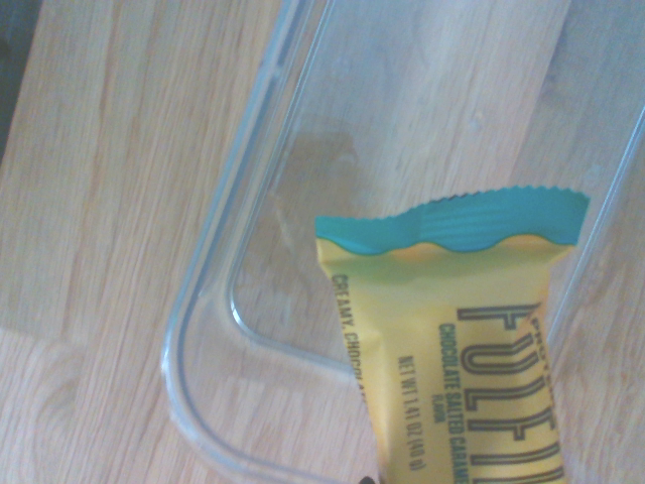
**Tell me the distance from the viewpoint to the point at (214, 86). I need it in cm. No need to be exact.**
24

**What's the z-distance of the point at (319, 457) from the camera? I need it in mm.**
272

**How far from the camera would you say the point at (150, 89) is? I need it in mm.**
239

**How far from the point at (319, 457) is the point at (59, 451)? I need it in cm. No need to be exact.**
11

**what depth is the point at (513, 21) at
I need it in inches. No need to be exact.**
10

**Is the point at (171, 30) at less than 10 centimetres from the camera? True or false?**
False.

